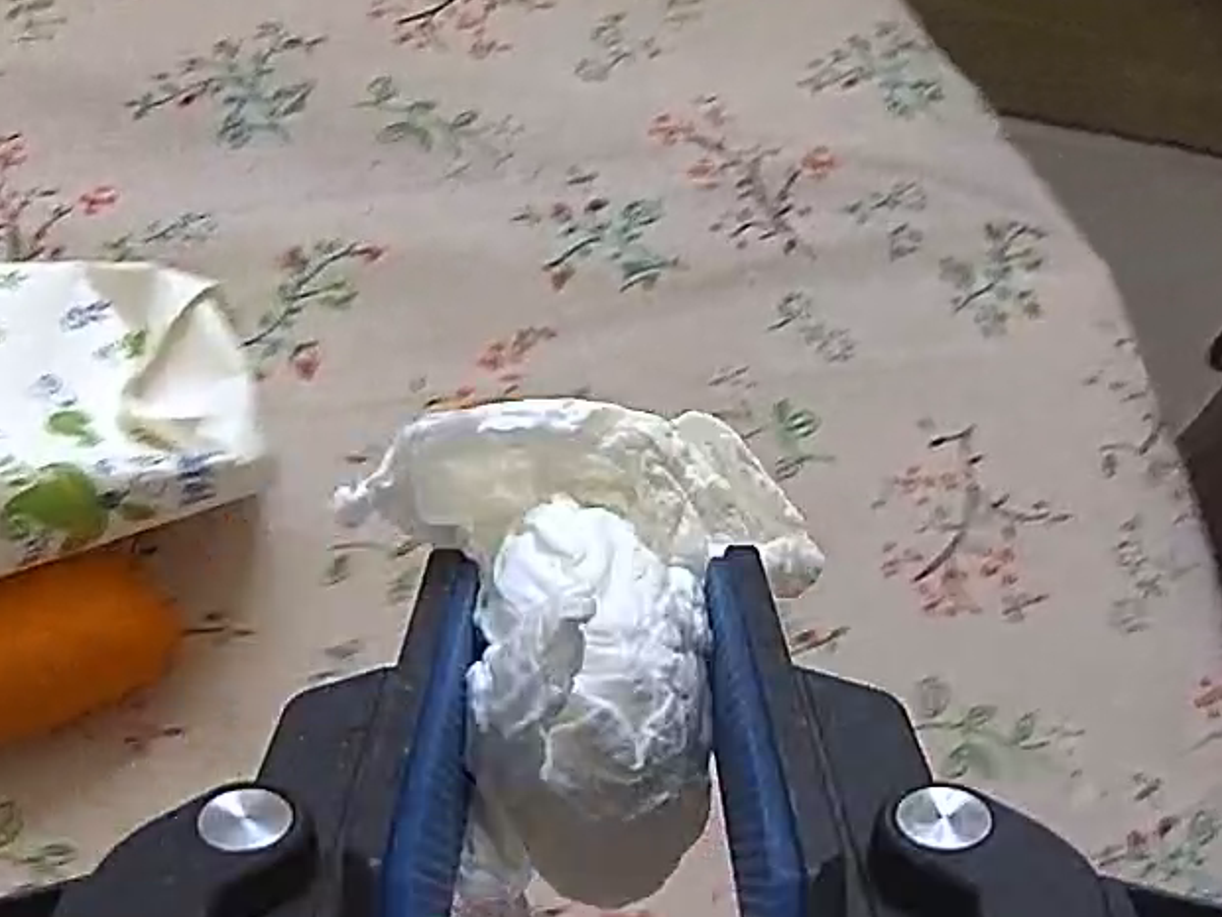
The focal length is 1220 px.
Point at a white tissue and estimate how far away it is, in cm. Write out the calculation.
Location: (591, 516)
Opposite edges: (533, 399), (686, 846)
Size in the image = sqrt((686 - 533)^2 + (846 - 399)^2) = 472 px
Physical size ≈ 4.9 cm
Depth = focal length * physical size / size in the image = 1220 * 4.9 / 472 = 12.7 cm
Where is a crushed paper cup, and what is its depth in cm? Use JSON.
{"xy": [54, 408], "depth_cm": 23.2}
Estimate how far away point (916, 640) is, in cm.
26.7
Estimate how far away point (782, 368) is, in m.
0.307
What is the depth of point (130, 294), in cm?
25.9
